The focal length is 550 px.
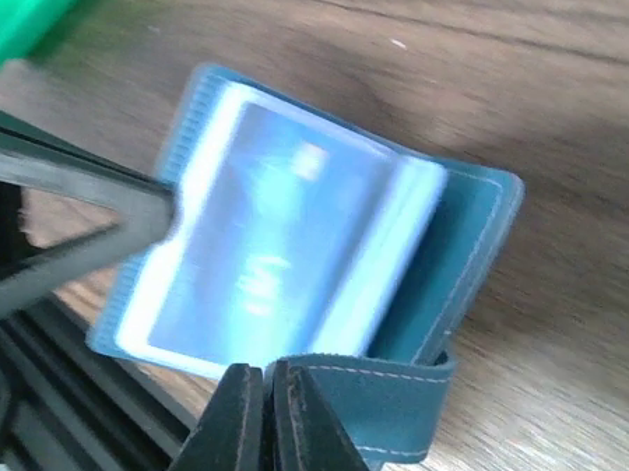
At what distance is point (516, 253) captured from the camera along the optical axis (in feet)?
0.567

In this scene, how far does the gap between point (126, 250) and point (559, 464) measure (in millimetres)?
140

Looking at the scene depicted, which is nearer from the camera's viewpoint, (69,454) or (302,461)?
(302,461)

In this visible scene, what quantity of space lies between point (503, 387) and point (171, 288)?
10.7 centimetres

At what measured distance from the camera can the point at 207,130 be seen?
0.536ft

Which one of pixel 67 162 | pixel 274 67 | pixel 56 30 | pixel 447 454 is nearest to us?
pixel 67 162

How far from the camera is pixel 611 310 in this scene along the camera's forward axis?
6.28 inches

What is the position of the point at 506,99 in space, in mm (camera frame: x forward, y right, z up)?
(177, 61, 43)

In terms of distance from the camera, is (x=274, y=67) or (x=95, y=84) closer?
(x=274, y=67)

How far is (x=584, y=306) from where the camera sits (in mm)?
163

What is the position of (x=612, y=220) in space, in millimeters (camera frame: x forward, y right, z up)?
(161, 83, 5)

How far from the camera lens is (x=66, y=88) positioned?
0.302 meters

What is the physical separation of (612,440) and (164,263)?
13.7 cm

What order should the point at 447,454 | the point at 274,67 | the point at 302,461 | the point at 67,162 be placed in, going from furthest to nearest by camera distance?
the point at 274,67
the point at 447,454
the point at 67,162
the point at 302,461

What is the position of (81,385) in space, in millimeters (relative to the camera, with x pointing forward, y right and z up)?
(276, -120, -77)

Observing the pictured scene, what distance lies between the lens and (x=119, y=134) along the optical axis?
0.897ft

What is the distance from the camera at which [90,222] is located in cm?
27.9

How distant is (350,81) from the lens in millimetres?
207

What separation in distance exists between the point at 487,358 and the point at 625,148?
0.073 metres

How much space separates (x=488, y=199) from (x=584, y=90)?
4.2 cm

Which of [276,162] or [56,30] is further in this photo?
[56,30]

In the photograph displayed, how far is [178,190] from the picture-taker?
166 millimetres

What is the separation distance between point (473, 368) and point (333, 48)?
12.6 cm
